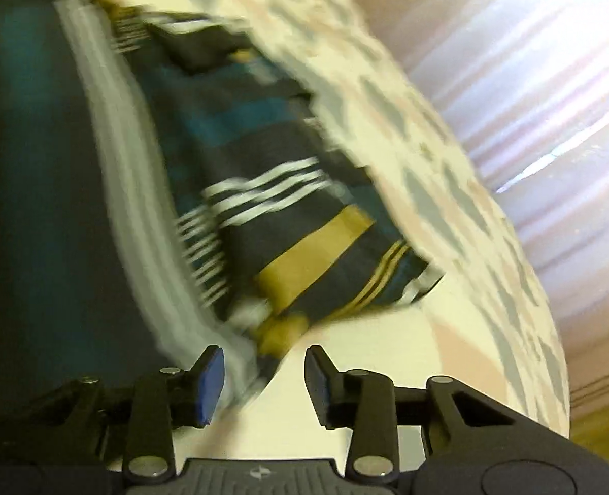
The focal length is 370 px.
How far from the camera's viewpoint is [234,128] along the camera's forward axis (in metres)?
0.314

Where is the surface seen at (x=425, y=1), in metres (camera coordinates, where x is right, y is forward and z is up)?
(0.654, 1.568, 1.260)

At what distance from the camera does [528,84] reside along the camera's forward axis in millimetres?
1407

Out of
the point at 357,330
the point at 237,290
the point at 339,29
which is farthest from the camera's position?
the point at 339,29

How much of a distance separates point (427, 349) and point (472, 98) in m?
1.630

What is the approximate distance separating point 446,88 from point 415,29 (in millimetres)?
355

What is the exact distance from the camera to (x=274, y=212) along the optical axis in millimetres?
284

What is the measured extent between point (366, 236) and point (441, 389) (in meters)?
0.276

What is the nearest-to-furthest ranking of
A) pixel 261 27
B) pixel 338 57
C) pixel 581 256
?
pixel 261 27, pixel 338 57, pixel 581 256

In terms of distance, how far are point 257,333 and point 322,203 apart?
6.11 inches

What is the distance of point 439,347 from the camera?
1.188 ft

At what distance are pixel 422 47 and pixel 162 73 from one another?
69.59 inches

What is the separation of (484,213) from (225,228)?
82.6 centimetres

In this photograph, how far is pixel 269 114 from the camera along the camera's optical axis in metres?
0.355

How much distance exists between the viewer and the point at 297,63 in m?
0.540

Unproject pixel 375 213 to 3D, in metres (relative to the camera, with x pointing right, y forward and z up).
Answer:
(0.078, 0.408, 0.037)

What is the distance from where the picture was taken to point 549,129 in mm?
1402

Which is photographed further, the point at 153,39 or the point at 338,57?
the point at 338,57

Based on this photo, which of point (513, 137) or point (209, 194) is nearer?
point (209, 194)

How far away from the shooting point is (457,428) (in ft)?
0.218

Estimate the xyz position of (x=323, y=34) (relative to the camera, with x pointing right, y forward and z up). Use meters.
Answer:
(0.053, 0.744, 0.472)

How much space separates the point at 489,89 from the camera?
1525mm
